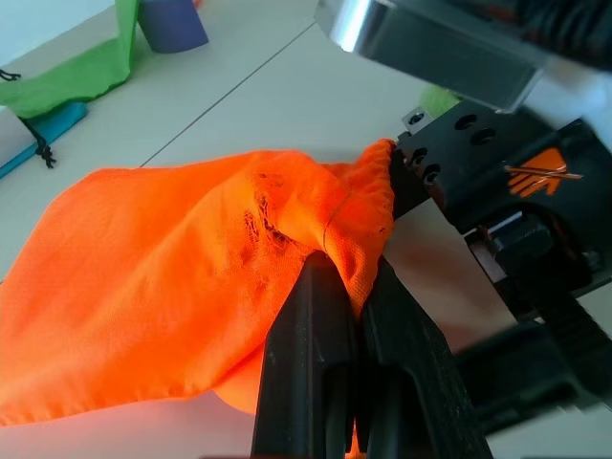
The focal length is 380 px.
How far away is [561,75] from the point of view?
0.071 metres

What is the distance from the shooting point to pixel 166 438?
135 millimetres

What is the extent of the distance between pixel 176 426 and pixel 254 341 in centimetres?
5.5

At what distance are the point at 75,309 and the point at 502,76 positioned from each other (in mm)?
165

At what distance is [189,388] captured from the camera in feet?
0.447

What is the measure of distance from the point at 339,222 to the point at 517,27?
0.048 meters

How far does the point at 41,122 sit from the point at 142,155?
0.469ft

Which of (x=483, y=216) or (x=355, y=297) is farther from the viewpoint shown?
(x=483, y=216)

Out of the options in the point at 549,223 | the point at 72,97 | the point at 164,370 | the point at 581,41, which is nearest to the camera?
the point at 581,41

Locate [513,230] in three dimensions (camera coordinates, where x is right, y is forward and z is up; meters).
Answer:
(0.048, 0.088, 0.000)

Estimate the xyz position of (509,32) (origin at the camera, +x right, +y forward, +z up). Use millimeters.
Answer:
(37, 67, 36)

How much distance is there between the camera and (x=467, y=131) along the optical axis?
0.102 m

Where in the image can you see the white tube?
[13, 142]

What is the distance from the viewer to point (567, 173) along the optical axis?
0.082 m

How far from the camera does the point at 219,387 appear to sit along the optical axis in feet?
0.420

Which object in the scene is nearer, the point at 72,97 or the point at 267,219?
the point at 267,219

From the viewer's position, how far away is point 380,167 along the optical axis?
4.13 inches

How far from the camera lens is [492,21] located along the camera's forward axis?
0.066 meters
